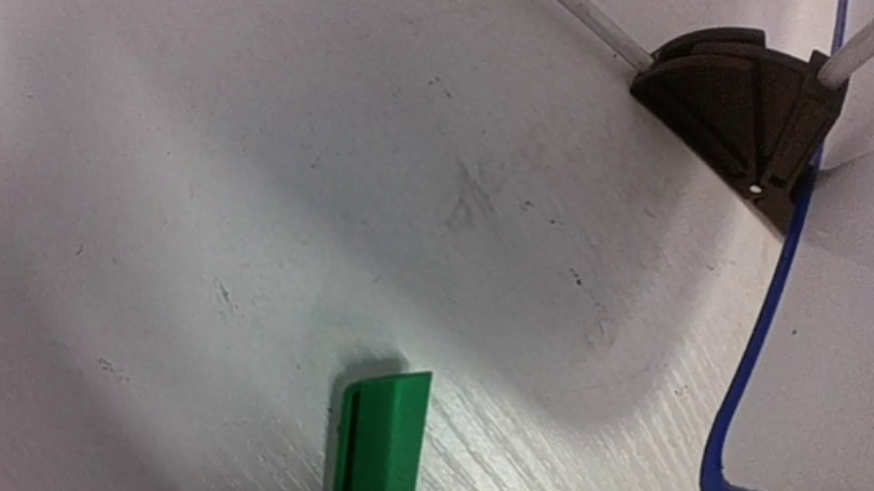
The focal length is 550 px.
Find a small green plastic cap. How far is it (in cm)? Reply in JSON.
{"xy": [383, 408], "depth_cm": 9.5}
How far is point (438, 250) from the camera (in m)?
0.104
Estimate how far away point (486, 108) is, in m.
0.107
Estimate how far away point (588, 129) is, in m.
0.112
